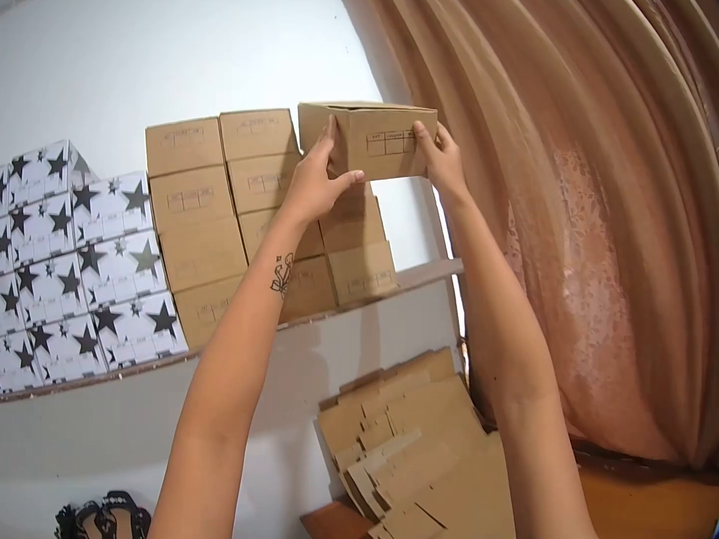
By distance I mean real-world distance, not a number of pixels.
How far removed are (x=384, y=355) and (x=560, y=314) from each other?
1.794 feet

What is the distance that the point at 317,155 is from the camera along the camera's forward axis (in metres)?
0.342

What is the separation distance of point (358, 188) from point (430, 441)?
774 millimetres

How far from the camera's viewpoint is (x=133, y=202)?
381mm

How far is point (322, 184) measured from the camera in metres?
0.332

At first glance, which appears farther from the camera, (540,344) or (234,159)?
(234,159)

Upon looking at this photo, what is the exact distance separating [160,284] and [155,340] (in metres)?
0.091

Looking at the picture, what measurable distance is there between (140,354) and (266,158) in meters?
0.402

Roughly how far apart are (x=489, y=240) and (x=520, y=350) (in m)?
0.124

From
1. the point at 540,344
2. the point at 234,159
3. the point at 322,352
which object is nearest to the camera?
the point at 540,344

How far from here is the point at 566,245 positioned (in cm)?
61.0

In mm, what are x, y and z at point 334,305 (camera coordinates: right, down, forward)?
(-45, 67, 559)

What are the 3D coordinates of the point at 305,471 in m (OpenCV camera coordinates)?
(-0.153, 0.633, 0.790)

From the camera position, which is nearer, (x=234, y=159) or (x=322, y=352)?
(x=234, y=159)

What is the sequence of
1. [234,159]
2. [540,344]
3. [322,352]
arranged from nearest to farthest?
[540,344] → [234,159] → [322,352]

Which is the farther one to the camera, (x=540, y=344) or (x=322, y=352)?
(x=322, y=352)

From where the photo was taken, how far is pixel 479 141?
2.485 feet

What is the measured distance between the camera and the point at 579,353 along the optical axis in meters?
0.612

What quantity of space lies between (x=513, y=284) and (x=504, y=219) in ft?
1.927

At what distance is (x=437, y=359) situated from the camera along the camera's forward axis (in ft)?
3.318

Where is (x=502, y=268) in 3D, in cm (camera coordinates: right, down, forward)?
(14.9, -0.1, 29.2)

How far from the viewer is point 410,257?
3.340ft

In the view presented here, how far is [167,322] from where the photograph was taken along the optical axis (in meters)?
0.410
